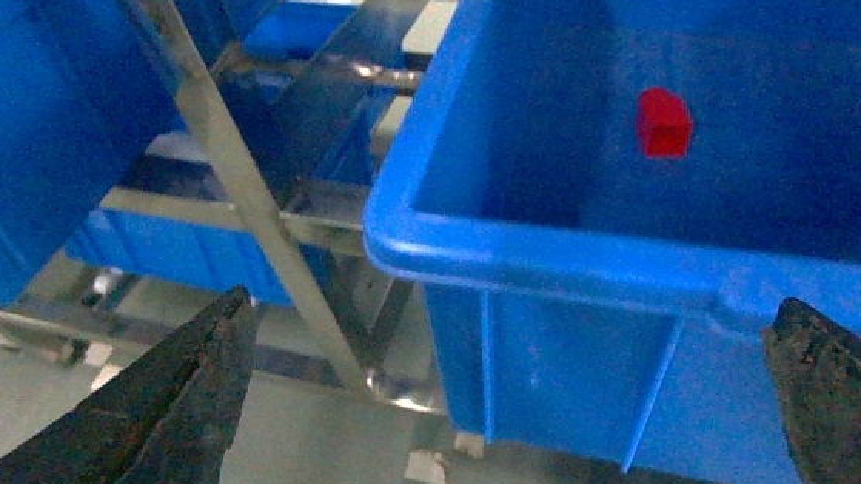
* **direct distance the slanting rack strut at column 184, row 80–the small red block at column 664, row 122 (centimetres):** 33.5
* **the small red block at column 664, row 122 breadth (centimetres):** 4.5
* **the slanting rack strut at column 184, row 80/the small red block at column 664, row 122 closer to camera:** slanting rack strut
